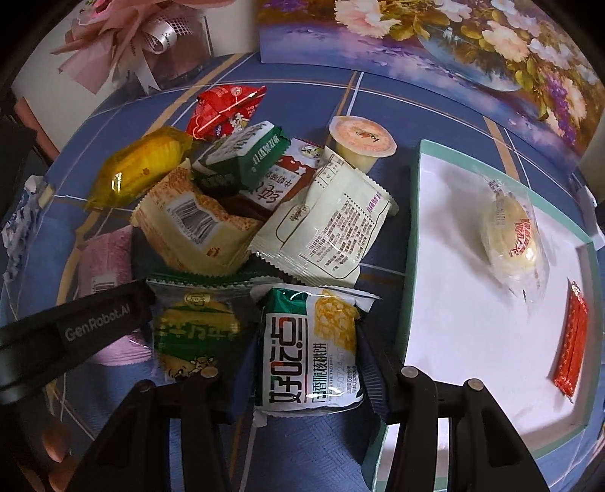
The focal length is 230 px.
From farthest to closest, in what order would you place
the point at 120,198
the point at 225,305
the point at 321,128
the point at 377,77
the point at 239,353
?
the point at 377,77
the point at 321,128
the point at 120,198
the point at 225,305
the point at 239,353

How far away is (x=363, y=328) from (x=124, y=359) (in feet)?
0.478

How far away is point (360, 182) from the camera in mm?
131

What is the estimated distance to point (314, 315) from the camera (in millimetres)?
105

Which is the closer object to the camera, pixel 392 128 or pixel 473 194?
pixel 473 194

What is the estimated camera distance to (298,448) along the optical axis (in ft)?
0.341

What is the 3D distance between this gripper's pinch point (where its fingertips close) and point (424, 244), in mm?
94

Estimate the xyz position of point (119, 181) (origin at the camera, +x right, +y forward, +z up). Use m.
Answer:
(-0.148, 0.132, 0.067)

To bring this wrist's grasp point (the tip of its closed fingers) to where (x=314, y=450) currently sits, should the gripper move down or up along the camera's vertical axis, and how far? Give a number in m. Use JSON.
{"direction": "down", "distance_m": 0.070}

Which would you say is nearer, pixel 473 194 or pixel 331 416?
pixel 331 416

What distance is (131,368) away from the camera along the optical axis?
119 millimetres

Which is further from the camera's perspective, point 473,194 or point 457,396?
point 473,194

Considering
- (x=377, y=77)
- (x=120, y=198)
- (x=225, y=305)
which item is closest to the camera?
(x=225, y=305)

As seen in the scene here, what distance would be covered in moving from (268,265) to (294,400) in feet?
0.241

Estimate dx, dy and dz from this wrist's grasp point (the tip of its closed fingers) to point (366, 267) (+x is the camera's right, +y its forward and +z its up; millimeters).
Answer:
(36, 11, 36)

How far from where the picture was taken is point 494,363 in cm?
11.1

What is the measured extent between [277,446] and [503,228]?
185 mm

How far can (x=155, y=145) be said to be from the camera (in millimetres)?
135

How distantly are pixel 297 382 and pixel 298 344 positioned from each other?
1.7 centimetres

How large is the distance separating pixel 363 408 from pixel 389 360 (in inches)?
2.11

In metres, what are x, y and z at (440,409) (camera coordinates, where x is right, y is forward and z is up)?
(0.048, 0.061, -0.051)

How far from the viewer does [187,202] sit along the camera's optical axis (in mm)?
124

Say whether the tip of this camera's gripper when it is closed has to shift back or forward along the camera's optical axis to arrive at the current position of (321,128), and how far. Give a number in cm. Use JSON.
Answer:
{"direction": "forward", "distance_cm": 5.8}

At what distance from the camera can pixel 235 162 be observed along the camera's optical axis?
11.5cm

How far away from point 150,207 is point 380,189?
0.498ft

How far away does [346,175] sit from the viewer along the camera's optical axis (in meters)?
0.127

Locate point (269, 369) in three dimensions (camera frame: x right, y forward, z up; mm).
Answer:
(-15, 91, -43)
